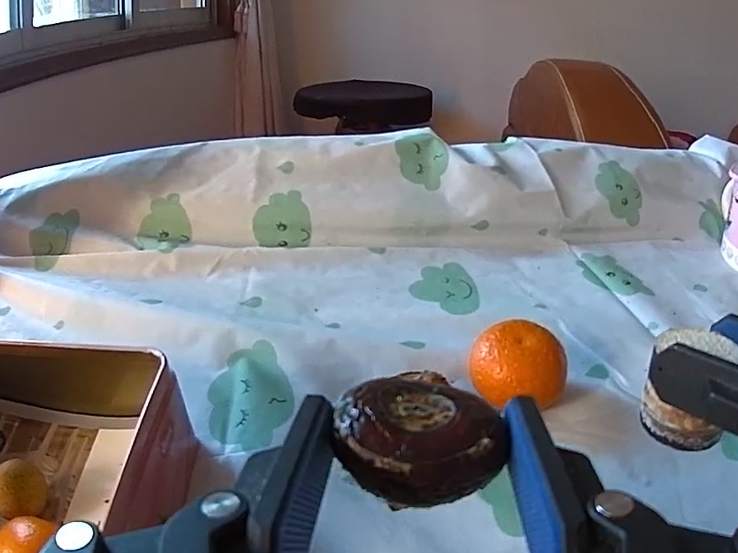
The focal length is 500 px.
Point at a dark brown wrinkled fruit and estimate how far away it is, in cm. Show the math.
Pixel: (420, 442)
Endpoints: (336, 456), (505, 423)
Size in pixels = √((505 - 336)² + (456 - 423)²) = 172 px
Physical size ≈ 3.9 cm
Depth = focal length × physical size / size in pixels = 500 × 3.9 / 172 = 11.3 cm
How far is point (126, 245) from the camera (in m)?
0.321
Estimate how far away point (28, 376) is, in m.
0.181
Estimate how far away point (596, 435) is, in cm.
21.5
